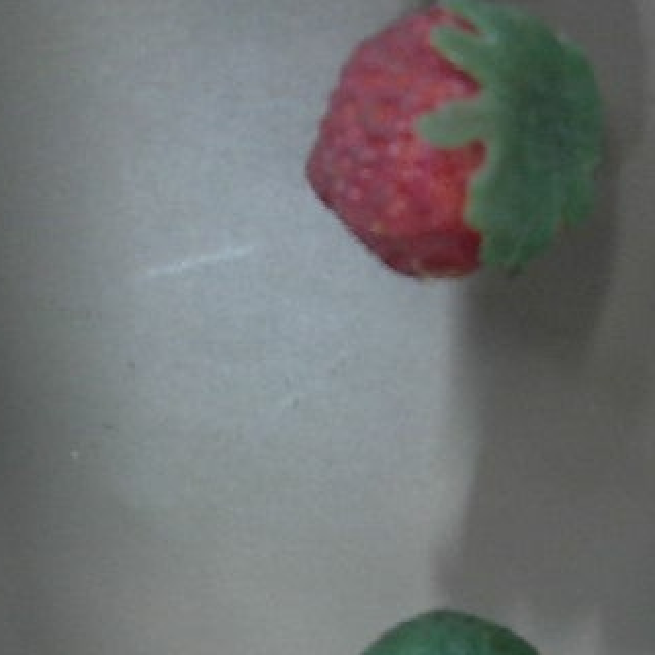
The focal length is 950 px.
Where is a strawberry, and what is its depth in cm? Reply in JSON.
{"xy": [457, 146], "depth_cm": 9.7}
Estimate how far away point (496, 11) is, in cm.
10.1
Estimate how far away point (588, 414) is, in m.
0.14
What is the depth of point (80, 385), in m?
0.16
